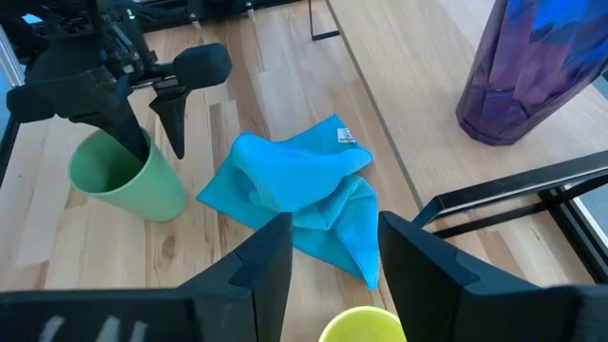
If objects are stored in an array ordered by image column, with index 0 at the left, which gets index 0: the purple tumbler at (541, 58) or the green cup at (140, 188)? the green cup
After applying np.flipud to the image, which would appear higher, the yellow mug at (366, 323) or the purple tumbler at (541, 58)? the yellow mug
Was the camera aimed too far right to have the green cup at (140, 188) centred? yes
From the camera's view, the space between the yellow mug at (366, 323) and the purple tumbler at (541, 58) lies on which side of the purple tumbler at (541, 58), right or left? left
